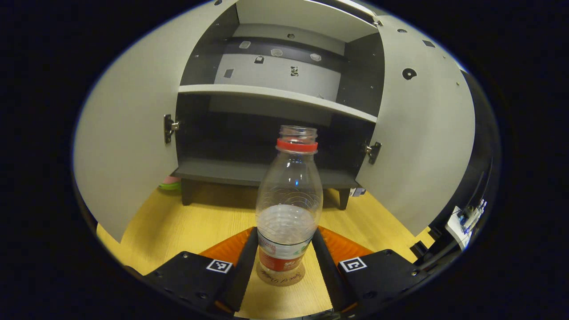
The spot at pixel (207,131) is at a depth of 46.3 cm.
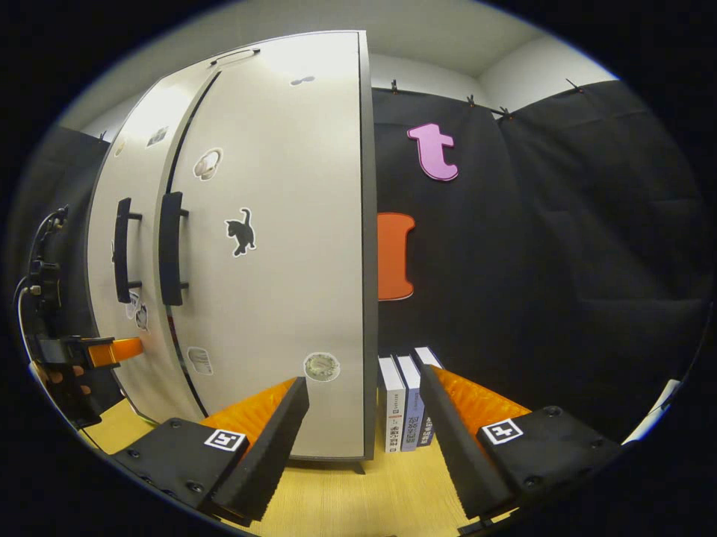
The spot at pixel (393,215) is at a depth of 79.7 cm.
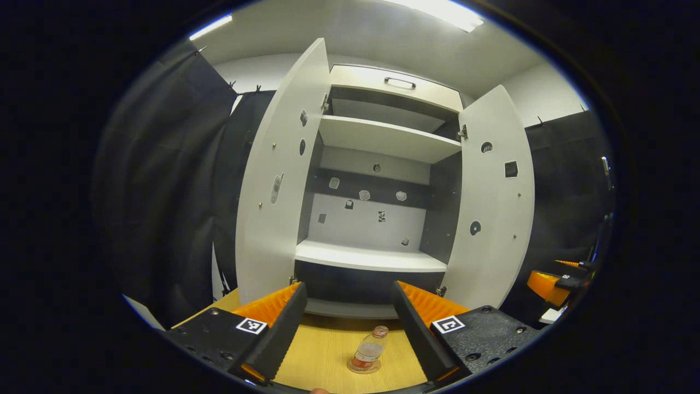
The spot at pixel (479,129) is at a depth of 36.4 cm.
